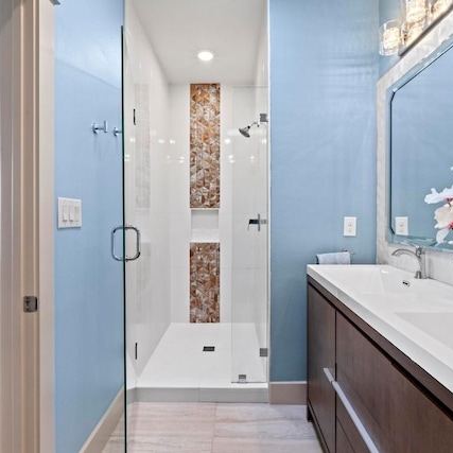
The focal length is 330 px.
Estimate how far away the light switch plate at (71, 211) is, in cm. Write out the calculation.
Endpoints: (69, 197), (69, 228)
Real size ≈ 12.6 cm
Size in pixels = 228 - 197 = 31 px
Depth = focal length · real size / size in pixels = 330 · 12.6 / 31 = 134.1 cm
